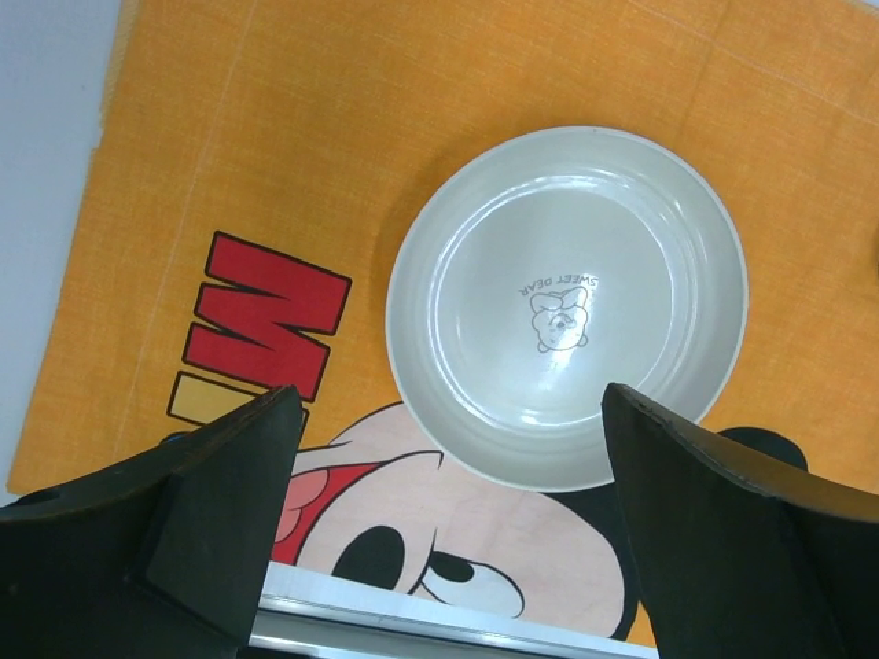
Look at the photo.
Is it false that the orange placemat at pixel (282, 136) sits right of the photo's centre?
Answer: yes
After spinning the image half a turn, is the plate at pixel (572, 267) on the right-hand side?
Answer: no
